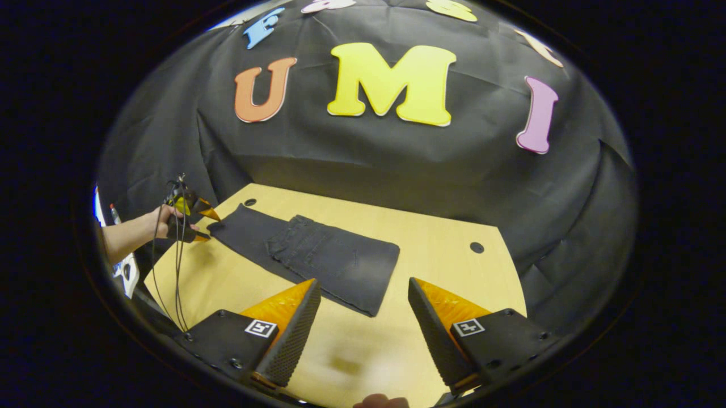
Input: What's the depth of the wooden table at (448,260) in this frame, in cm? Just the number.
Output: 46
Input: What's the depth of the point at (334,130) in this frame, in cm? Just the number.
Output: 51
Input: What's the depth of the point at (280,96) in this frame, in cm? Just the number.
Output: 46
